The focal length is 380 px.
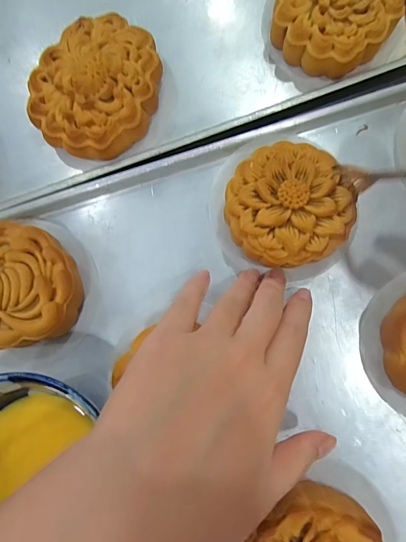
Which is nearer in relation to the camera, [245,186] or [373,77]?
[245,186]

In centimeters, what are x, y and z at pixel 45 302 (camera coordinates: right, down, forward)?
(-9.1, 1.8, 21.8)

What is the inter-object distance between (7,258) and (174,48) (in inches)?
7.29

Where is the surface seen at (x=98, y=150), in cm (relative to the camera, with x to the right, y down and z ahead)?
(-6.8, -7.8, 24.5)

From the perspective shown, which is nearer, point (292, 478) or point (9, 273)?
point (292, 478)

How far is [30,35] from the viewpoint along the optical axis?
279 mm

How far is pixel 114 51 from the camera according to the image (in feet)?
0.786

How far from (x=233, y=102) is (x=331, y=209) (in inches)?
4.25

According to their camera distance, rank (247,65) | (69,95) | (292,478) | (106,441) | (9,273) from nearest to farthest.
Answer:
1. (106,441)
2. (292,478)
3. (9,273)
4. (69,95)
5. (247,65)

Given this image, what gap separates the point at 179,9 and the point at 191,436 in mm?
285

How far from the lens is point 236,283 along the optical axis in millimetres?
226

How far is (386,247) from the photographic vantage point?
0.247m

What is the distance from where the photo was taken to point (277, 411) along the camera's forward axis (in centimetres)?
16.4

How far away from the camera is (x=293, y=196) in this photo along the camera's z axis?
0.216 meters

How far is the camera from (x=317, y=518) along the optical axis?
0.197 m

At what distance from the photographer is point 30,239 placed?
225 millimetres

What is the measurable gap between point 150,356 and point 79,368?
104 millimetres

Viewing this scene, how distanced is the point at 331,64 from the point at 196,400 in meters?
0.226

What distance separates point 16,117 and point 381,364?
295mm

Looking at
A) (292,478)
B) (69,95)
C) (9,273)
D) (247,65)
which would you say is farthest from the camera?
(247,65)

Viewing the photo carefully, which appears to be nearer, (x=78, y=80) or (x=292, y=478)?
(x=292, y=478)

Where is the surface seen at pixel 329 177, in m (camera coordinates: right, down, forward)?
(0.074, -0.054, 0.220)

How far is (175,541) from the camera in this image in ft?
0.391
